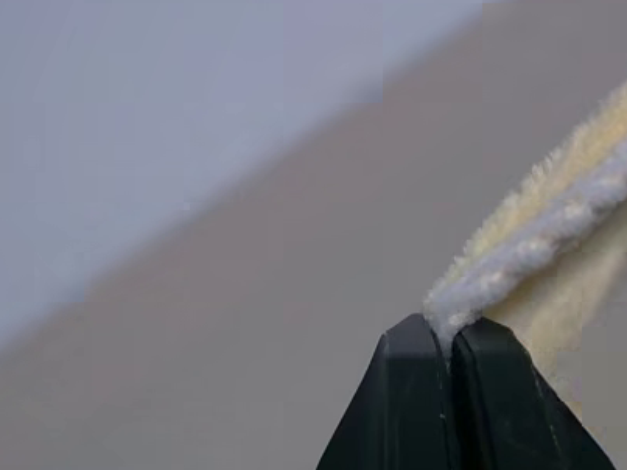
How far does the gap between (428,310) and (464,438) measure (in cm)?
2.2

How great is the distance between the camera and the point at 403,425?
0.213 feet

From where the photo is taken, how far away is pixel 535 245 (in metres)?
0.09

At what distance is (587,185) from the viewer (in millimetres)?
92

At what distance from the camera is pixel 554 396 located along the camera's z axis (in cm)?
6.9

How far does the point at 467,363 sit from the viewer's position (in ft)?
0.24

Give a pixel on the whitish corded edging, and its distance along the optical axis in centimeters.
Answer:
(616, 170), 9.1 centimeters

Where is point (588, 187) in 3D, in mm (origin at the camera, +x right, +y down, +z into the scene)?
(42, -7, 91)

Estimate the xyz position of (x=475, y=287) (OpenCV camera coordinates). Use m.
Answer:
(0.023, 0.008, 0.087)

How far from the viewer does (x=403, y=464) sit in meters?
0.06

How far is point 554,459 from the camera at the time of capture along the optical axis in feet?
0.20

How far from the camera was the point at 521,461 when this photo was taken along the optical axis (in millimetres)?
60
